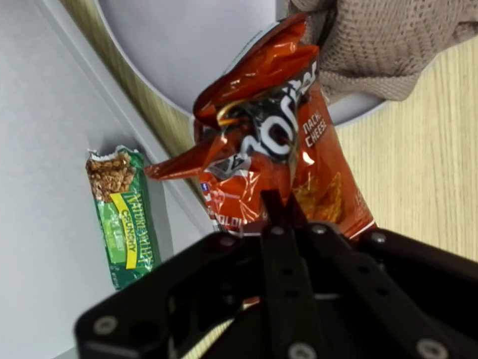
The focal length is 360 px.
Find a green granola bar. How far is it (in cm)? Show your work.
Pixel: (114, 170)
Edge pixels: (99, 222), (149, 210)
Size in the image = √((149 − 99)² + (222 − 210)²) = 51 px
True size ≈ 3.9 cm
Distance from the camera = focal length × true size / size in the image = 360 × 3.9 / 51 = 27.5 cm
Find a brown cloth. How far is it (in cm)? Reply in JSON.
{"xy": [381, 38], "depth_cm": 21.4}
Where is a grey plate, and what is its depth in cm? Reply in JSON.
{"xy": [180, 38], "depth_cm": 26.5}
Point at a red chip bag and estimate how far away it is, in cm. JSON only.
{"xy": [266, 147], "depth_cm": 14.4}
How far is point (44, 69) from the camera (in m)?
0.273
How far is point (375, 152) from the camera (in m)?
0.294
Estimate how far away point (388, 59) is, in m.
0.235
